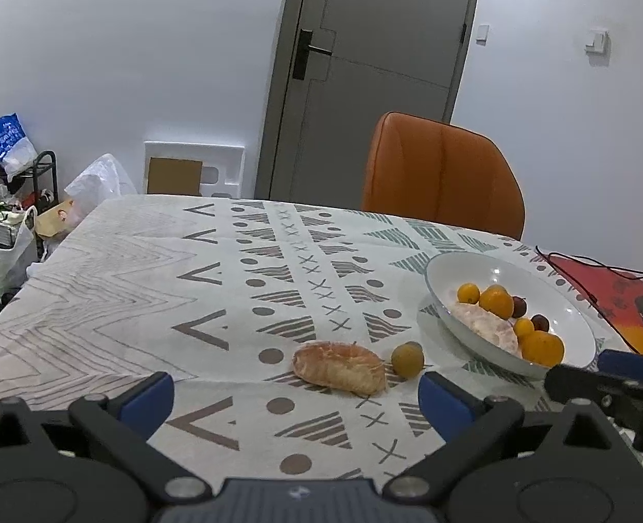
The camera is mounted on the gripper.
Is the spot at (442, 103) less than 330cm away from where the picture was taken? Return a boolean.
True
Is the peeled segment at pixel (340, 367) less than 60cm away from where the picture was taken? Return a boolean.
True
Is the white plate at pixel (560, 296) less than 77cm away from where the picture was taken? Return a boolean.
True
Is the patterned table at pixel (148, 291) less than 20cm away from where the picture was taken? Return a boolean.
False
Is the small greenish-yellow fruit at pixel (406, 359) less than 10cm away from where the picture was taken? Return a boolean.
False
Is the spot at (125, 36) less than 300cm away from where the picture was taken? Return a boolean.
True
